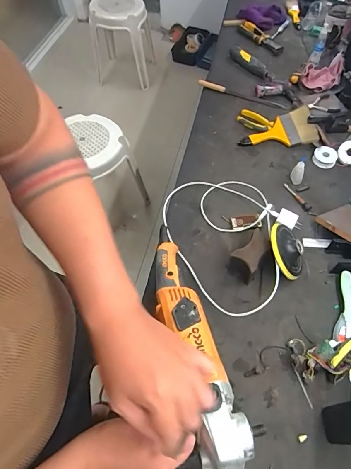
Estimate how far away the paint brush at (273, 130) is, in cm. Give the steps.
Edge pixels: (238, 144), (319, 138)
Real span across the line of sight ≈ 22.9 cm
Span in pixels = √((319 - 238)² + (144 - 138)²) = 81 px
Focal length ≈ 330 px
Depth = focal length · real span / span in pixels = 330 · 22.9 / 81 = 93.3 cm
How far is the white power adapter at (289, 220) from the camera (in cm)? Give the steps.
Edge pixels: (278, 214), (299, 225)
Real span across the line of sight ≈ 5.7 cm
Span in pixels = √((299 - 278)² + (225 - 214)²) = 24 px
Depth = focal length · real span / span in pixels = 330 · 5.7 / 24 = 78.4 cm
